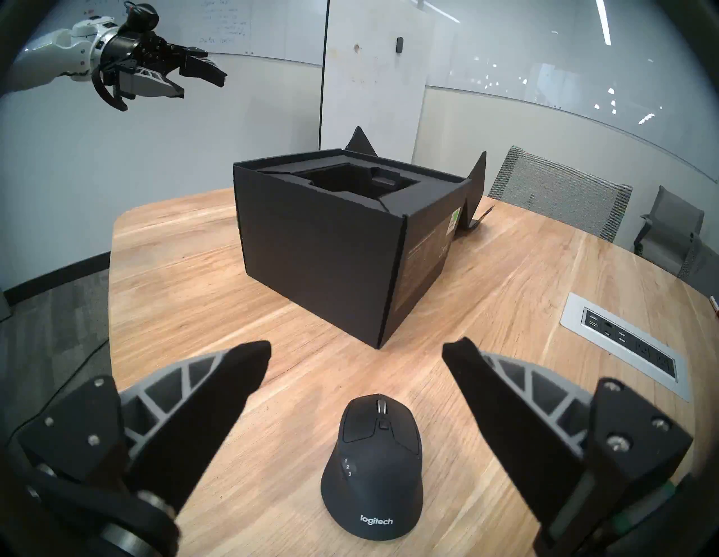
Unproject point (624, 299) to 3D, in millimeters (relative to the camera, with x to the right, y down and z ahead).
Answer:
(514, 56, 436)

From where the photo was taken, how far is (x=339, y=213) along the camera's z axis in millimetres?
242

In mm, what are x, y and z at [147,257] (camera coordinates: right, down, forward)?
(-328, -21, 394)

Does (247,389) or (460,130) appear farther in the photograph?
(460,130)

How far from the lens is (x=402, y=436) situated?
0.184 metres

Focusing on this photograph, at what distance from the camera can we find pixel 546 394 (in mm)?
64

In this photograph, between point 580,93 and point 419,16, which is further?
point 419,16

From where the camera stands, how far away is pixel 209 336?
11.09 inches

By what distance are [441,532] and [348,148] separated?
49.8 centimetres

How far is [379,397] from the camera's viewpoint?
8.70 inches

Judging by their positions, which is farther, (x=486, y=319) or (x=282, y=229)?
(x=486, y=319)

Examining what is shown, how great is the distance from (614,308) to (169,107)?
2.123 metres

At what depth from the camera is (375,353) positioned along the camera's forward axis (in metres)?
0.288

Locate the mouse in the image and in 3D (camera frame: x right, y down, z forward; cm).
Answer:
(372, 467), at (1.0, 12.4, 15.9)

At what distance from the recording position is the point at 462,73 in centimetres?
228.6

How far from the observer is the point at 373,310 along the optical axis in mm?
269

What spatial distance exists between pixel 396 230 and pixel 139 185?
1.927 m

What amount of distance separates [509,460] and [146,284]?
1.405ft
